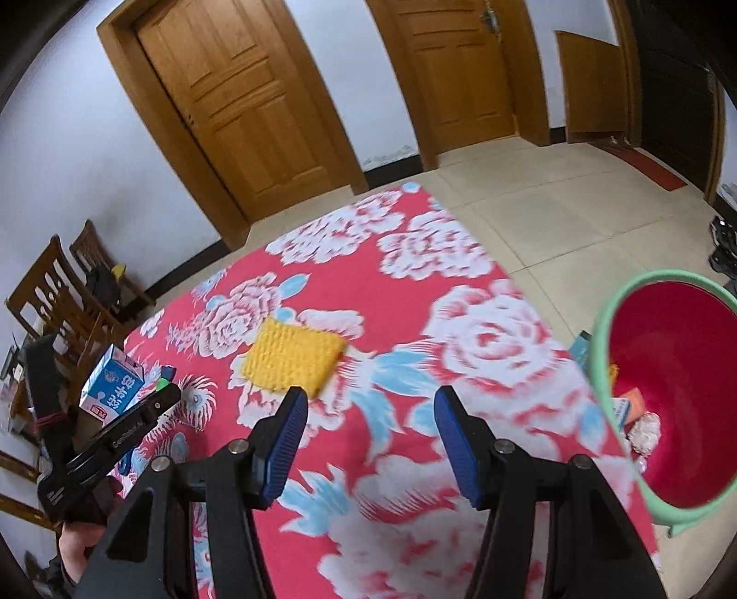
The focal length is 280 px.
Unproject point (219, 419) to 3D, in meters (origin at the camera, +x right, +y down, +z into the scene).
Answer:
(-0.129, 0.085, 0.208)

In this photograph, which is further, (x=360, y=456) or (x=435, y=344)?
(x=435, y=344)

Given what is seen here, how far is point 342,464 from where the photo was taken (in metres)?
0.156

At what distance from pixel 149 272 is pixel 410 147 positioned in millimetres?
2015

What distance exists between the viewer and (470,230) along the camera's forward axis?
107.8 centimetres

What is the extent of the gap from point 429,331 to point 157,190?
73.75 inches

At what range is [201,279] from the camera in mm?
1658

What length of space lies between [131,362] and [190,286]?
5.481ft

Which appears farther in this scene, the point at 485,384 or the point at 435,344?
the point at 435,344

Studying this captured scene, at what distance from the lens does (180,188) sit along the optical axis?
1277 millimetres

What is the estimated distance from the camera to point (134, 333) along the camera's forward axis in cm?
39.1

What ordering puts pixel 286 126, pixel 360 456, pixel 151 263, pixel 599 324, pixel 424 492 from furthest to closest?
pixel 151 263, pixel 286 126, pixel 599 324, pixel 360 456, pixel 424 492

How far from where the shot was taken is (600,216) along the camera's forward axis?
2.898 feet

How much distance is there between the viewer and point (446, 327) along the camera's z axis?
7.57 inches

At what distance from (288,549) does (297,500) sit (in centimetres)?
3.6

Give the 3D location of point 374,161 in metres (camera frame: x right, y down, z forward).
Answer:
(0.029, -0.910, 1.431)

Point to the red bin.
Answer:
[682, 396]

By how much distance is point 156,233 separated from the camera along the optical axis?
56.78 inches
